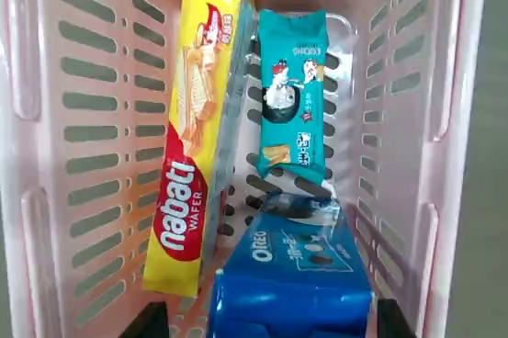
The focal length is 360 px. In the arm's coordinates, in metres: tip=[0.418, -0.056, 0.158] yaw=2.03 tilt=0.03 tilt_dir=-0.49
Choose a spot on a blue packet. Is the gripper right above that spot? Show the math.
Blue packet: pixel (289, 309)
Spot straight below the gripper: (275, 302)
Error right in the picture ~ 0.007 m
Error up in the picture ~ 0.008 m
Picture right, in the arm's axes = (cos(yaw), sin(yaw)) = (cos(2.03), sin(2.03)) = (-0.443, 0.896)
Picture up, in the arm's axes = (-sin(yaw), cos(yaw)) = (-0.896, -0.443)
Move = error right * picture right + error up * picture up = 0.007 * (-0.443, 0.896) + 0.008 * (-0.896, -0.443) = (-0.010, 0.003) m
Goal = tip + move = (0.418, -0.056) + (-0.010, 0.003) = (0.408, -0.053) m
Length of the move = sqrt((-0.010)**2 + 0.003**2) = 0.010 m
Lined up (within 0.02 m)? 0.010 < 0.02, so yes
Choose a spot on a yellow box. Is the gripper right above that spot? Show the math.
Yellow box: pixel (195, 122)
Spot straight below the gripper: (275, 302)
Error right in the picture ~ -0.050 m
Error up in the picture ~ 0.080 m
Picture right, in the arm's axes = (cos(yaw), sin(yaw)) = (cos(2.03), sin(2.03)) = (-0.443, 0.896)
Picture up, in the arm's axes = (-sin(yaw), cos(yaw)) = (-0.896, -0.443)
Move = error right * picture right + error up * picture up = -0.050 * (-0.443, 0.896) + 0.080 * (-0.896, -0.443) = (-0.050, -0.080) m
Goal = tip + move = (0.418, -0.056) + (-0.050, -0.080) = (0.368, -0.136) m
Length of the move = sqrt((-0.050)**2 + (-0.080)**2) = 0.094 m
Lined up (within 0.02 m)? 0.094 >= 0.02, so no
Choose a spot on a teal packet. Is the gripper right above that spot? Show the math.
Teal packet: pixel (291, 93)
Spot straight below the gripper: (275, 302)
Error right in the picture ~ 0.004 m
Error up in the picture ~ 0.102 m
Picture right, in the arm's axes = (cos(yaw), sin(yaw)) = (cos(2.03), sin(2.03)) = (-0.443, 0.896)
Picture up, in the arm's axes = (-sin(yaw), cos(yaw)) = (-0.896, -0.443)
Move = error right * picture right + error up * picture up = 0.004 * (-0.443, 0.896) + 0.102 * (-0.896, -0.443) = (-0.093, -0.042) m
Goal = tip + move = (0.418, -0.056) + (-0.093, -0.042) = (0.325, -0.098) m
Length of the move = sqrt((-0.093)**2 + (-0.042)**2) = 0.102 m
Lined up (within 0.02 m)? 0.102 >= 0.02, so no
